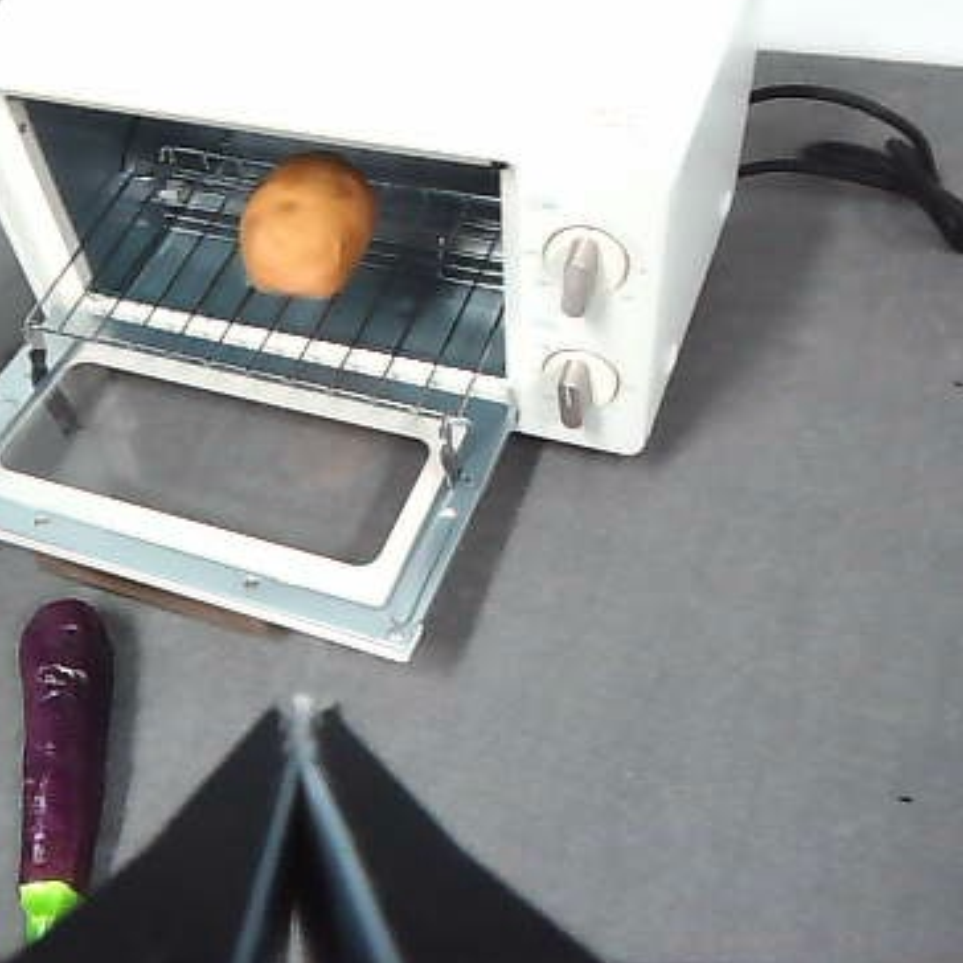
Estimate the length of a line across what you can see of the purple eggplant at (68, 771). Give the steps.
True span ≈ 3.6 cm
Opposite edges: (25, 771), (104, 771)
Span in pixels = 104 − 25 = 79 px
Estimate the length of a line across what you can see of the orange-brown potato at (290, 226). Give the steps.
True span ≈ 6.8 cm
Opposite edges: (242, 226), (374, 226)
Span in pixels = 374 − 242 = 132 px
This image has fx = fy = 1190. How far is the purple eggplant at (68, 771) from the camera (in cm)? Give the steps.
Depth = focal length × true span / span in pixels = 1190 × 3.6 / 79 = 54.2 cm
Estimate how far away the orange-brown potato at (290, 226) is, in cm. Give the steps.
Depth = focal length × true span / span in pixels = 1190 × 6.8 / 132 = 61.3 cm
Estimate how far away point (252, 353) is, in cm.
66.9
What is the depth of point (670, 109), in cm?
49.4
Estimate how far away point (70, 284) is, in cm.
69.3
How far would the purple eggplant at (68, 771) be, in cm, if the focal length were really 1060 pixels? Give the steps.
Depth = focal length × true span / span in pixels = 1060 × 3.6 / 79 = 48.3 cm
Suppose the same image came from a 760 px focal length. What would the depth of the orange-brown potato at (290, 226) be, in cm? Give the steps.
Depth = focal length × true span / span in pixels = 760 × 6.8 / 132 = 39.2 cm
